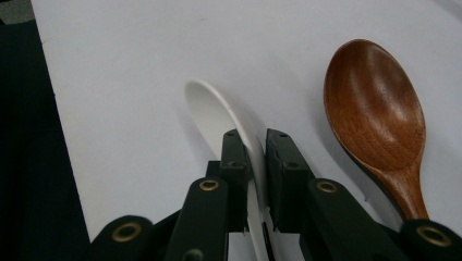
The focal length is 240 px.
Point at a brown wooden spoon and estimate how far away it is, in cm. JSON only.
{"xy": [376, 114], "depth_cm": 11.0}
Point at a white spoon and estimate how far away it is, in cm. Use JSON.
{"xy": [218, 111], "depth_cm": 11.5}
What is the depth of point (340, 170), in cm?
11.1
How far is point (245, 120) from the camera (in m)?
0.10
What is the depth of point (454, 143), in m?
0.11
